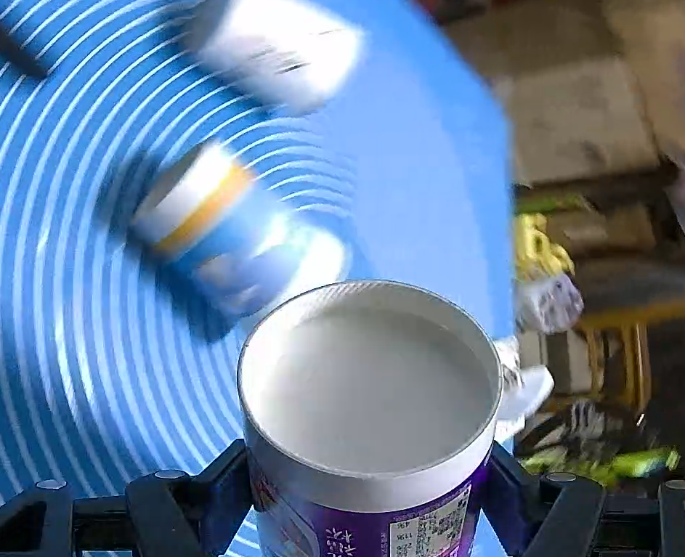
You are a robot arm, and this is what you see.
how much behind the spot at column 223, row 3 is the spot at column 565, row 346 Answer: 73.1 inches.
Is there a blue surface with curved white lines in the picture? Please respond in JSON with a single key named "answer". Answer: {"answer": "yes"}
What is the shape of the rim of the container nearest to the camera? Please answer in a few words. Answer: Round, like a circle
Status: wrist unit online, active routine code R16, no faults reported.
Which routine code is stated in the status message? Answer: The active routine code is R16.
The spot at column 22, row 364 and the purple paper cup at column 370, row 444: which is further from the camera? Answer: The spot at column 22, row 364.
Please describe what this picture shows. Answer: A black gripper is at a purple and white cup in the foreground, with other blurred containers on a blue surface marked with curved white lines and a cluttered room in the background.
